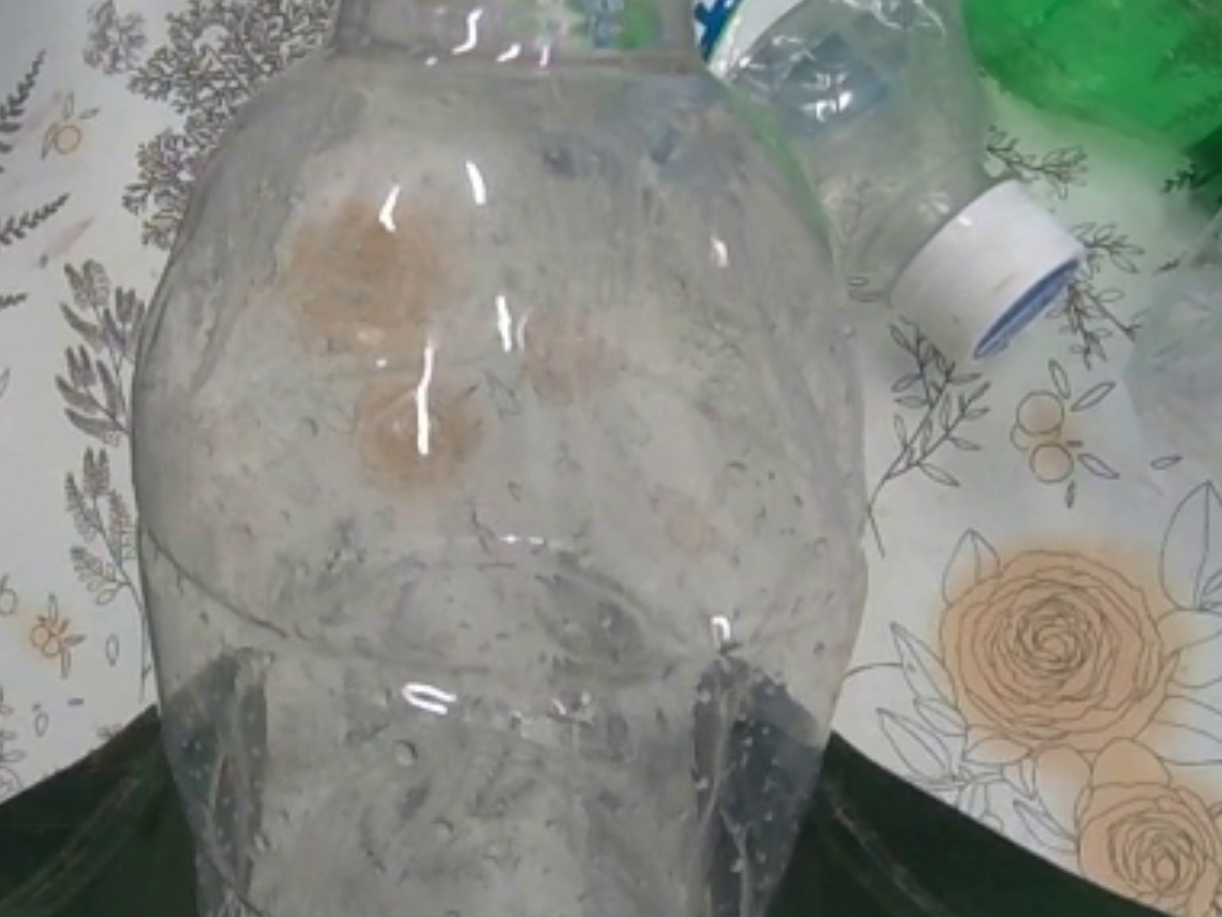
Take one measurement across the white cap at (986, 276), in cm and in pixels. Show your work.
True span: about 2.9 cm
Edges: (928, 335), (1051, 212)
Span in the image = sqrt((1051 - 928)^2 + (335 - 212)^2) = 174 px
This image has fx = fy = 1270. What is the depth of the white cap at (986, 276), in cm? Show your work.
Depth = focal length * true span / span in the image = 1270 * 2.9 / 174 = 21.2 cm
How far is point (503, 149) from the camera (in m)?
0.079
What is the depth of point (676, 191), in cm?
8.0
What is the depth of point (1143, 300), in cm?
25.7
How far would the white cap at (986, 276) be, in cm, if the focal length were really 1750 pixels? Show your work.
Depth = focal length * true span / span in the image = 1750 * 2.9 / 174 = 29.2 cm
